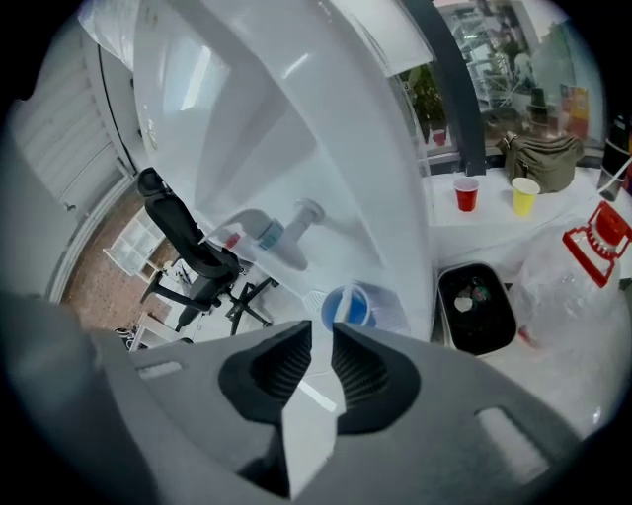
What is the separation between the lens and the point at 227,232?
0.175m

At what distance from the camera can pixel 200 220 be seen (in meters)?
0.218

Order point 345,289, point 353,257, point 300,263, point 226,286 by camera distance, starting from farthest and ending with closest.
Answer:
point 226,286 → point 345,289 → point 353,257 → point 300,263

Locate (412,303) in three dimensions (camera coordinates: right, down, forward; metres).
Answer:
(0.088, 0.050, 0.124)

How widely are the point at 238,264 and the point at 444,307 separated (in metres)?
1.157

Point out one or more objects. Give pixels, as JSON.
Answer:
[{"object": "black bin", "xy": [476, 307]}]

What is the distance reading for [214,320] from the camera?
1547 millimetres

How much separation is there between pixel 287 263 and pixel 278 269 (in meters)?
0.191

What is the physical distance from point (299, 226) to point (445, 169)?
645mm

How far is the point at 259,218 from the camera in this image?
96 millimetres

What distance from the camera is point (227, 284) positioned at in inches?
35.37

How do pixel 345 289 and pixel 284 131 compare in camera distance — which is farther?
pixel 345 289

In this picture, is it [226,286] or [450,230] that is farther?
[226,286]

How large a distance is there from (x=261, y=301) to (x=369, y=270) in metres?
1.285

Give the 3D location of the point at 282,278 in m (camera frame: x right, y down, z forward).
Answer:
(-0.079, 0.062, 0.316)

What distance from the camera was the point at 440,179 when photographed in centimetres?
42.0

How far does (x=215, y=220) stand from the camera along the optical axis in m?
0.219

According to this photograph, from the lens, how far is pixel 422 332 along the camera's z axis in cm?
17.4
